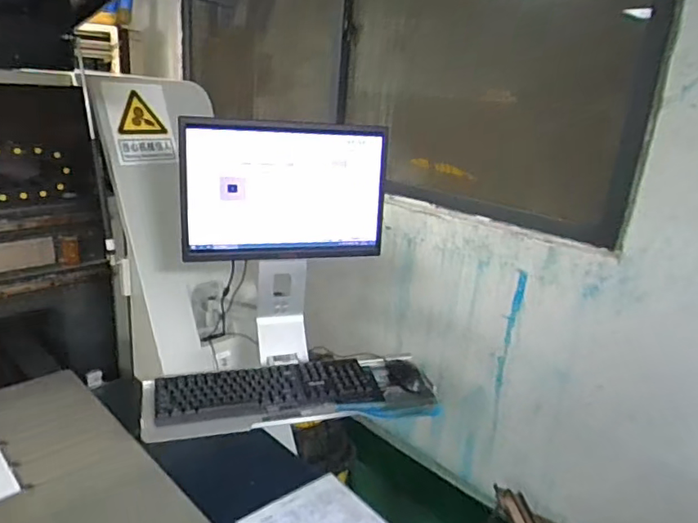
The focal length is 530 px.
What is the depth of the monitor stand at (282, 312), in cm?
120.9
